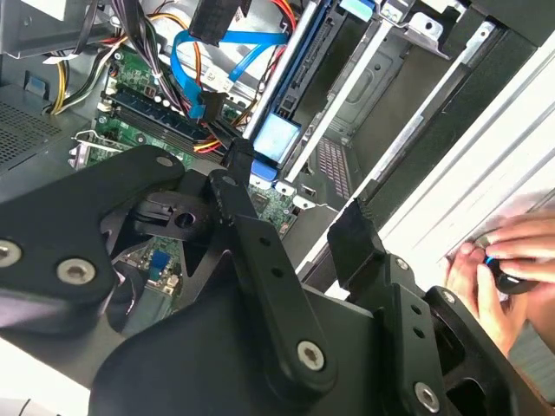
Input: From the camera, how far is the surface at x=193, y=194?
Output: About 4.1 in
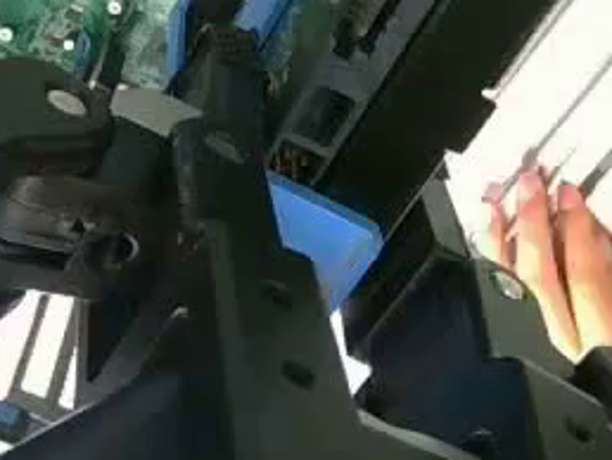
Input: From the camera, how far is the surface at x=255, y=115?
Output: About 4.9 in
